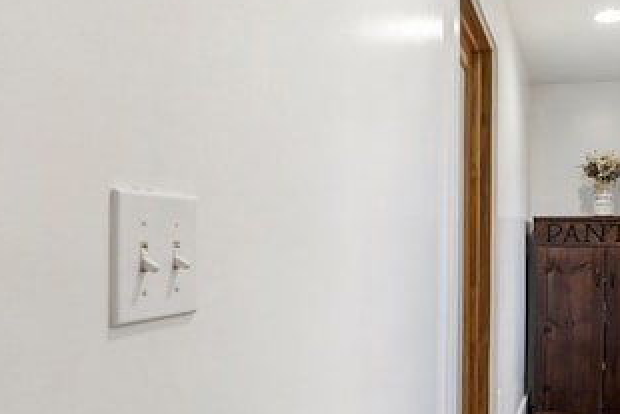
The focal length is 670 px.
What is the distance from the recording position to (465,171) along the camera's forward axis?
2.89 metres

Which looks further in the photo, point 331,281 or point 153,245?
point 331,281

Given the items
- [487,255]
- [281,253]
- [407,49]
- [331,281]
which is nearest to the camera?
[281,253]

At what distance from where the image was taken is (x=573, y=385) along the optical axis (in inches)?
167

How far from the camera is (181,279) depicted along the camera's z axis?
27.0 inches

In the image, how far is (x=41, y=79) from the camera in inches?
21.2

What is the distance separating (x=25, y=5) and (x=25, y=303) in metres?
0.21

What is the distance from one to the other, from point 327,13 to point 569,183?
14.5 feet

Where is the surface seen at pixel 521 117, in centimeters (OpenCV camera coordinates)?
(140, -60, 437)

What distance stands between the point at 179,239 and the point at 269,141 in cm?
23

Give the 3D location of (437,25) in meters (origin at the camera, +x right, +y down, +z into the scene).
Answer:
(0.35, -0.49, 1.83)

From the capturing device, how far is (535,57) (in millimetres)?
4515

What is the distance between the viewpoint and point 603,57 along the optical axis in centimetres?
440

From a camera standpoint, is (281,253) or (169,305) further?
(281,253)

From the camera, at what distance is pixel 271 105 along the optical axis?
0.88 m

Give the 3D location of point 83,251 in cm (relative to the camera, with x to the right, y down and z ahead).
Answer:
(-17, 4, 57)

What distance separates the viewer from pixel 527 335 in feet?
15.5

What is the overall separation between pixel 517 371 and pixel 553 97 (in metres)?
2.29

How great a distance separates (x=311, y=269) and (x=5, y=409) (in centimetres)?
55

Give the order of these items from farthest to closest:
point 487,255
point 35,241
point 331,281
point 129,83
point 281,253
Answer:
point 487,255 > point 331,281 > point 281,253 > point 129,83 > point 35,241

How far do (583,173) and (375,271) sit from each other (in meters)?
4.18

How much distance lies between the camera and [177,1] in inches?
27.4

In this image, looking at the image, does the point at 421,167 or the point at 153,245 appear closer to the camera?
the point at 153,245
